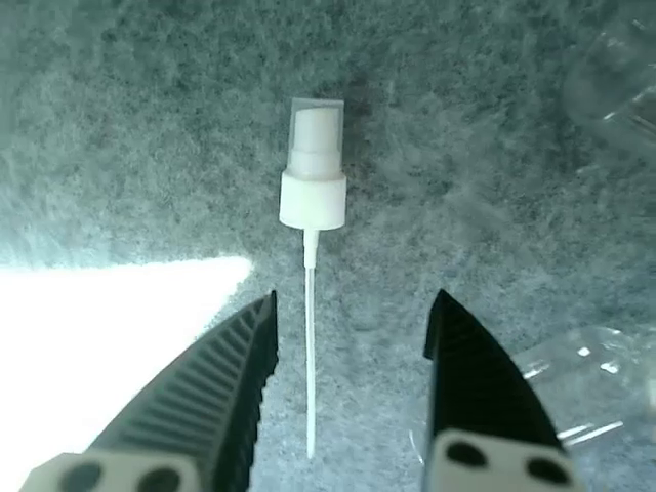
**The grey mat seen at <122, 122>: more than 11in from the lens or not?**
no

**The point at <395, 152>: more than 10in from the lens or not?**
no

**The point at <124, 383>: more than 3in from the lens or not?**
yes

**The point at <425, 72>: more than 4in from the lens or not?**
yes

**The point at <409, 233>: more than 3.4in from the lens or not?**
yes

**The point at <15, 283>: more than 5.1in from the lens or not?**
yes

